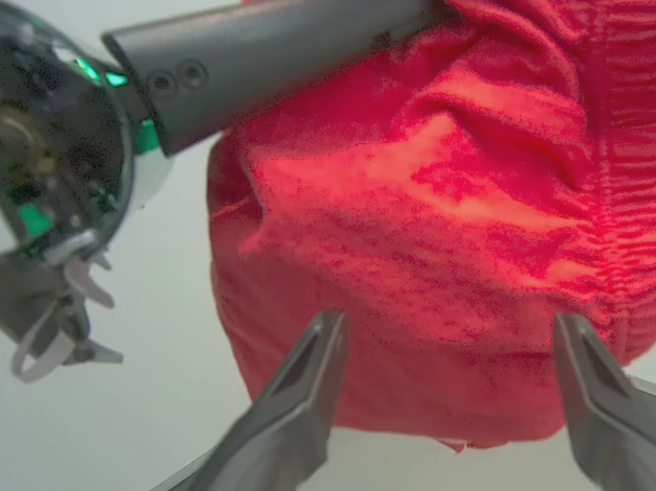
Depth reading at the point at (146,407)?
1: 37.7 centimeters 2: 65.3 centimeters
2
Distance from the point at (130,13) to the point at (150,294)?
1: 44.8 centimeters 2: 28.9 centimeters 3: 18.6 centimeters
2
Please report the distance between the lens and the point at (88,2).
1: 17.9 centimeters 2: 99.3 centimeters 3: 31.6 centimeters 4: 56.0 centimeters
4
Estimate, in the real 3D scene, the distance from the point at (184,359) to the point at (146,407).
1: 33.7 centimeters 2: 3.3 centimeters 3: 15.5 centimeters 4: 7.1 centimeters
4
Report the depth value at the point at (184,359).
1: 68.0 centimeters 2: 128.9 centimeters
1
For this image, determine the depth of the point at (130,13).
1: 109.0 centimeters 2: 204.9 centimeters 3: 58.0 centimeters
3
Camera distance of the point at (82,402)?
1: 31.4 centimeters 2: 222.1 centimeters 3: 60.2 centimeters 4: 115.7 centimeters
3
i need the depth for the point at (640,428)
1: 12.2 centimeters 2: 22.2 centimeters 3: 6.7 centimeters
3
